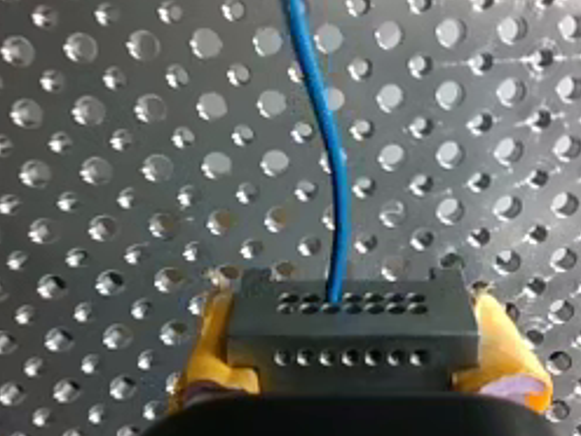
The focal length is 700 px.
### How far away does the grey connector at (352, 329) sit from the point where this was shot? Tell me briefly.
11.6 centimetres.

### camera to the spot at (502, 146) distance pls
Tell me briefly.
Approximately 24.1 centimetres.

### please estimate depth for the spot at (17, 430)
Tell me briefly.
I'd estimate 26.8 centimetres.

